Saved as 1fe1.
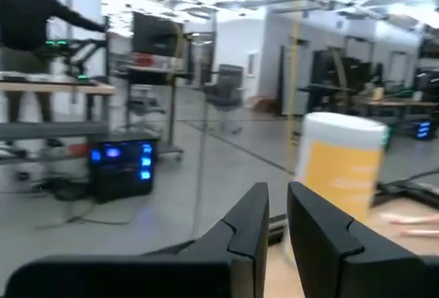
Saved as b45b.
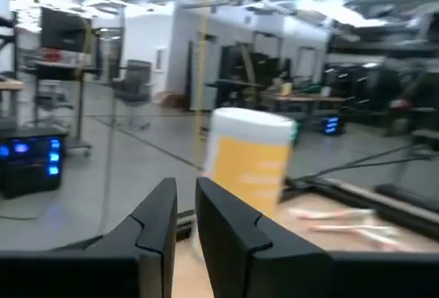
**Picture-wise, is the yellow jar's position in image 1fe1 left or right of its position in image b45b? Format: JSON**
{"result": "right"}

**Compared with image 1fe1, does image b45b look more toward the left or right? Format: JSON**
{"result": "right"}

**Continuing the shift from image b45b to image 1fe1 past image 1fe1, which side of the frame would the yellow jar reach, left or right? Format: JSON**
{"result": "right"}

